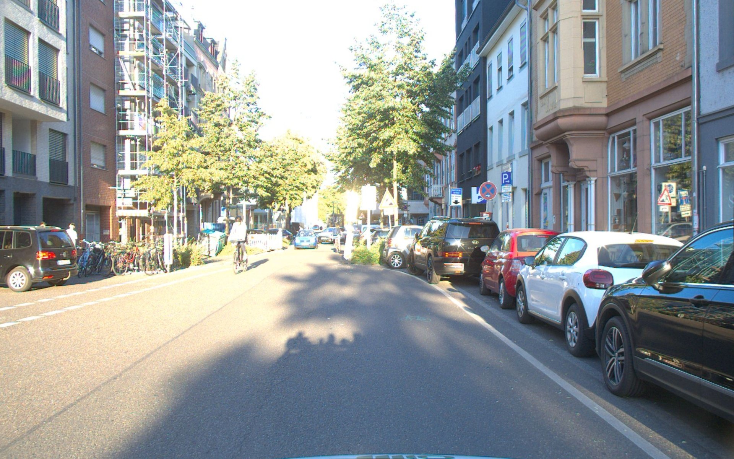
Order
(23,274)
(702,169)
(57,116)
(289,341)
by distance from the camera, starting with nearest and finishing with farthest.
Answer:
(289,341) → (702,169) → (23,274) → (57,116)

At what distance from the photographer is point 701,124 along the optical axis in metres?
12.6

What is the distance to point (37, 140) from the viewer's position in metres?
25.4

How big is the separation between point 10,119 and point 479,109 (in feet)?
73.0

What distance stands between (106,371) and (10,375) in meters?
1.05

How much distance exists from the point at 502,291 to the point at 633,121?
674 centimetres

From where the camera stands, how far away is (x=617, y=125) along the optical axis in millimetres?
16612

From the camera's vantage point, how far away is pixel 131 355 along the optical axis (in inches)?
294

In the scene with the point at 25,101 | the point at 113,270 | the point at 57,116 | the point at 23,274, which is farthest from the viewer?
the point at 57,116

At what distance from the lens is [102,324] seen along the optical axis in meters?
10.2

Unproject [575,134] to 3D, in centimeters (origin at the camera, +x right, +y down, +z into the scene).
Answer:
(571, -246, 1737)

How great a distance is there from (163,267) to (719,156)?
684 inches

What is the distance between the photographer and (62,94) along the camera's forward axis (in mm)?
25432

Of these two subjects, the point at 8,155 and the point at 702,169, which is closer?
the point at 702,169

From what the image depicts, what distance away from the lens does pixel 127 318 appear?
424 inches

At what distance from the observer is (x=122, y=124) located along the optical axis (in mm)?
32860

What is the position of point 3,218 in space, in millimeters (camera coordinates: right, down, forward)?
(-13807, -247, 23061)

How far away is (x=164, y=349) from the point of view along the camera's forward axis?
7.55 meters

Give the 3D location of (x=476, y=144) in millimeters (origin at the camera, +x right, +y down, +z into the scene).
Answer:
(5969, -4435, 35482)

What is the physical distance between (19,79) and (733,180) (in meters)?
22.6

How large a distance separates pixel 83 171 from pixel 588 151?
23.1m

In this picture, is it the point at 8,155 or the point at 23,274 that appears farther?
the point at 8,155

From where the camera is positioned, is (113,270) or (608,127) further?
(113,270)
